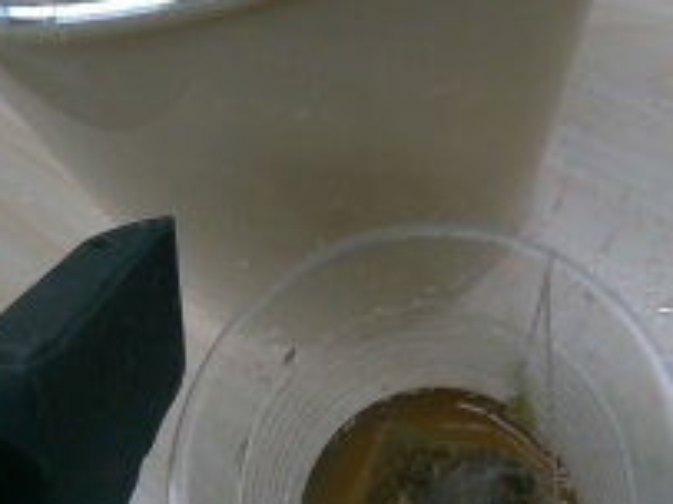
I need the actual distance from the point at (671, 104) to the point at (107, 14), not the on-screen one.
roughly 20.1cm

The point at (107, 14) and the point at (442, 117): which one is nearer to the camera?
the point at (107, 14)

Range to the point at (38, 14)?
roughly 10.1cm

Camera distance of the point at (605, 177)?
roughly 22.5cm

how about the point at (671, 104), is it farther than 20cm from the camera
(yes/no)
yes

